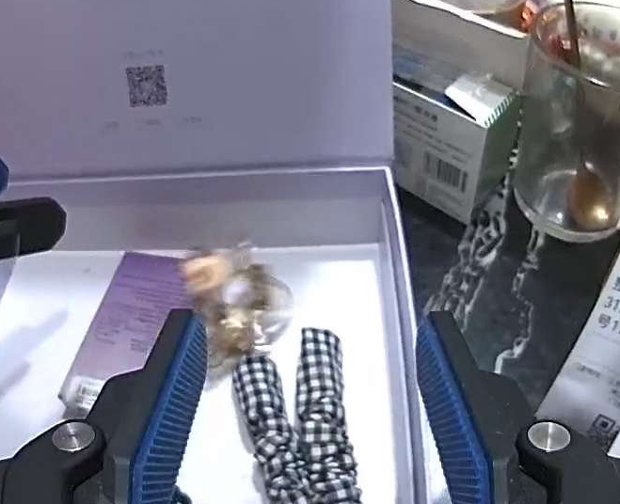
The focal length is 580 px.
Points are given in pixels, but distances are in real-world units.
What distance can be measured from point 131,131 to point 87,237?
0.251 feet

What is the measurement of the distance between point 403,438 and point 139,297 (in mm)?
140

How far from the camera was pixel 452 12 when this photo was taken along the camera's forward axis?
25.9cm

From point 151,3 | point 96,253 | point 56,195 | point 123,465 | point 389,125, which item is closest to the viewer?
point 123,465

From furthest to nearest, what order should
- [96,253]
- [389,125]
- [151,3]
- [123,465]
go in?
1. [96,253]
2. [389,125]
3. [151,3]
4. [123,465]

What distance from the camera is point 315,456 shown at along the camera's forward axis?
210mm

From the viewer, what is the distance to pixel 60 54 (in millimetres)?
242

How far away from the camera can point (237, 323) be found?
10.27 inches

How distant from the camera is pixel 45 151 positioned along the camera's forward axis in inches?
10.54

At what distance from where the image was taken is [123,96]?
0.252 meters

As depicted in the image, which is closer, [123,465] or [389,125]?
[123,465]

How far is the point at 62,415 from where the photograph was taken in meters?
0.252

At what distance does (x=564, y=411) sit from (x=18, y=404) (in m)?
0.245

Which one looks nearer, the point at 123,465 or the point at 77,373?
the point at 123,465

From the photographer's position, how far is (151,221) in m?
0.294

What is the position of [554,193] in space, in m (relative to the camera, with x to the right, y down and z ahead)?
(0.131, -0.029, 0.289)

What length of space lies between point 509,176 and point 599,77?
3.18 inches

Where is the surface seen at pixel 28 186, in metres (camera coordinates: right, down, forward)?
(-0.148, -0.031, 0.277)

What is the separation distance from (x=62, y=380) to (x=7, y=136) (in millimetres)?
126

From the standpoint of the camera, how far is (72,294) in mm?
296

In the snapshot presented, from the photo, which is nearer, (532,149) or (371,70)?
(371,70)

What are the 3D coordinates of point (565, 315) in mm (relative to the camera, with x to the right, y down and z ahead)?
(128, 35, 272)

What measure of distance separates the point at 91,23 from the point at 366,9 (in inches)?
4.89
